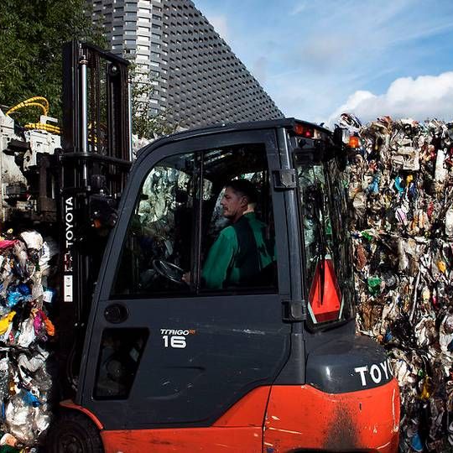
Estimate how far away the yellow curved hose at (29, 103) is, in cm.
489.1
